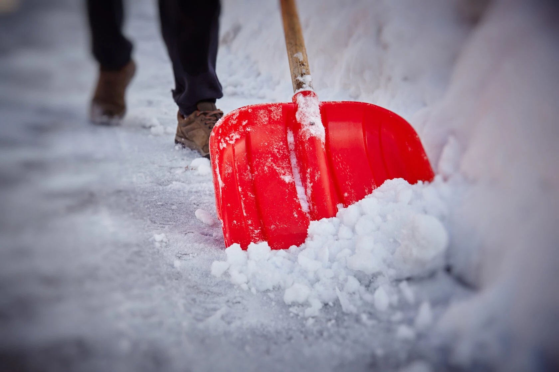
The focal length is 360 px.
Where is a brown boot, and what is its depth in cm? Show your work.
Position in the image: (111, 95)
Edges: (99, 123), (130, 60)
Span in the image = sqrt((130 - 99)^2 + (123 - 60)^2) = 70 px
True span: about 23.0 cm
Depth = focal length * true span / span in the image = 360 * 23.0 / 70 = 118.3 cm
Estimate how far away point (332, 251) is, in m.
0.596
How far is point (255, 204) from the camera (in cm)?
68.9
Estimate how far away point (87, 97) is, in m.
1.180
